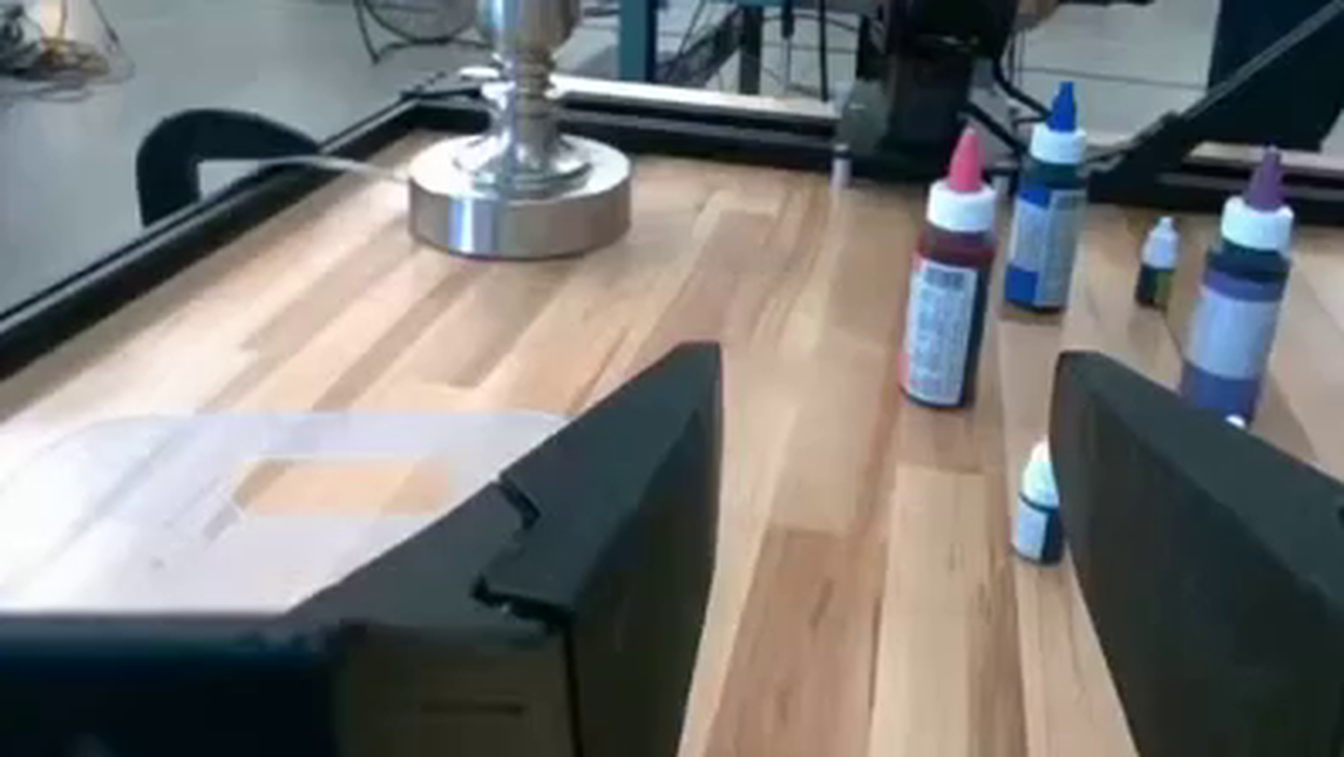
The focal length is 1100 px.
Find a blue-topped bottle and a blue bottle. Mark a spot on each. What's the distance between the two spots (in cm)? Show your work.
Blue-topped bottle: at (1053, 181), depth: about 55.9 cm
Blue bottle: at (1250, 259), depth: about 45.3 cm
Offset across the image: about 6.8 cm
Depth offset = 55.9 - 45.3 = 10.6 cm
Distance = sqrt(offset across the image^2 + depth offset^2) = sqrt(6.8^2 + 10.6^2) = 12.6 cm
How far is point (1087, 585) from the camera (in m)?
0.097
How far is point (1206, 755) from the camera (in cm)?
7.7
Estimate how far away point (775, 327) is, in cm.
55.0
